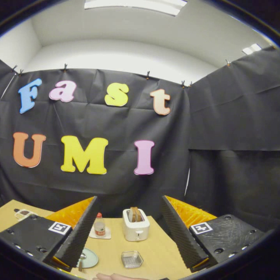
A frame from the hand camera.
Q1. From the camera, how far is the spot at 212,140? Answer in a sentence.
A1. Seen from the camera, the spot at 212,140 lies at a depth of 76.8 cm.

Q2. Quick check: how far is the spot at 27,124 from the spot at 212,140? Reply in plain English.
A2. Straight-line distance, the spot at 27,124 to the spot at 212,140: 142.0 cm.

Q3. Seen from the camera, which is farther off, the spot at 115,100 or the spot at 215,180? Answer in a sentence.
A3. Comparing the spot at 215,180 and the spot at 115,100, the more distant object is the spot at 115,100.

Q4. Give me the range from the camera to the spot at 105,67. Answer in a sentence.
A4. The distance from the camera to the spot at 105,67 is 104.0 cm.

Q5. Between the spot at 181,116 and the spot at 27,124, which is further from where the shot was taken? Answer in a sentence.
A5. In this photo, of the spot at 27,124 and the spot at 181,116, the more distant one is the spot at 181,116.

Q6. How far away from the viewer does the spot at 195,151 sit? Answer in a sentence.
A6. The spot at 195,151 sits 96.7 cm from the camera.

